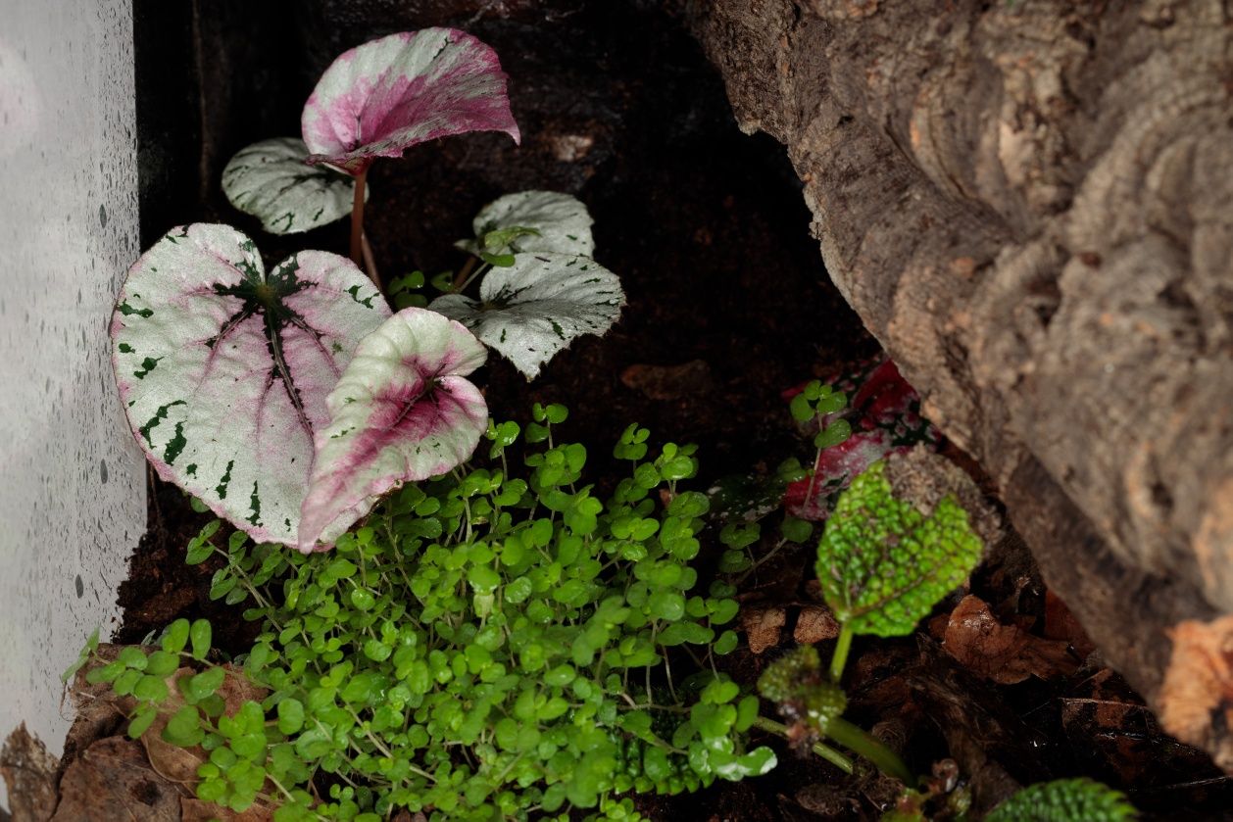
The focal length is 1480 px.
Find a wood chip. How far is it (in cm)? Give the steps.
Position in the image: (1002, 646)
Opposite edges: (946, 626), (1073, 672)
Apparent span = √((1073 - 946)² + (672 - 626)²) = 135 px
Real span ≈ 2.8 cm
Distance = focal length · real span / apparent span = 1480 · 2.8 / 135 = 30.7 cm
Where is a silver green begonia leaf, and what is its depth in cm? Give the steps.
Position in the image: (237, 366)
Opposite edges: (232, 228), (242, 529)
Apparent span = √((242 - 232)² + (529 - 228)²) = 301 px
Real span ≈ 6.1 cm
Distance = focal length · real span / apparent span = 1480 · 6.1 / 301 = 30.0 cm
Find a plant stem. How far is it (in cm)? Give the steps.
Position in the image: (358, 218)
Opposite edges: (357, 264), (360, 171)
Apparent span = √((360 - 357)² + (264 - 171)²) = 93 px
Real span ≈ 2.1 cm
Distance = focal length · real span / apparent span = 1480 · 2.1 / 93 = 33.4 cm
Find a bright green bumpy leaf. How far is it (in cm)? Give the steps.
Position in the image: (892, 556)
Opposite edges: (822, 593), (966, 516)
Apparent span = √((966 - 822)² + (593 - 516)²) = 163 px
Real span ≈ 2.8 cm
Distance = focal length · real span / apparent span = 1480 · 2.8 / 163 = 25.4 cm
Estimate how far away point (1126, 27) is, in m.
0.22
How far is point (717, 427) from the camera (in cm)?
35.5
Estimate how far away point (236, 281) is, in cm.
31.5
